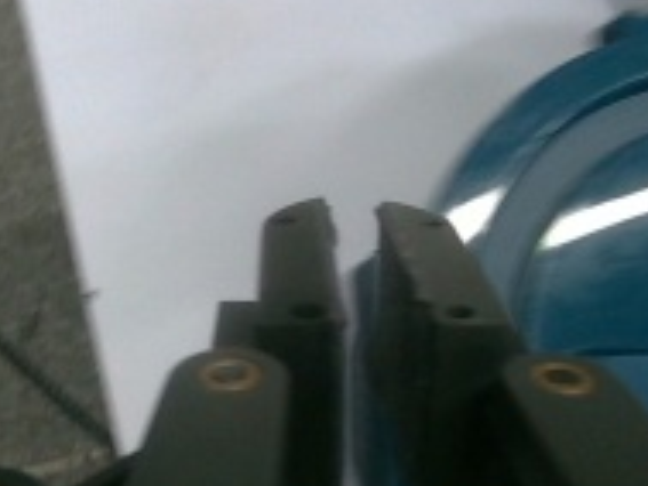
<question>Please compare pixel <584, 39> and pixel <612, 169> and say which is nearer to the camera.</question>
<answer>Pixel <612, 169>.</answer>
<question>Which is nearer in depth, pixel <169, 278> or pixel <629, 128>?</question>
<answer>Pixel <629, 128>.</answer>
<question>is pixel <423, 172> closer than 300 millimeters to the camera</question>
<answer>Yes.</answer>
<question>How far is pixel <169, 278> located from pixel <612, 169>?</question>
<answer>About 108 millimeters.</answer>
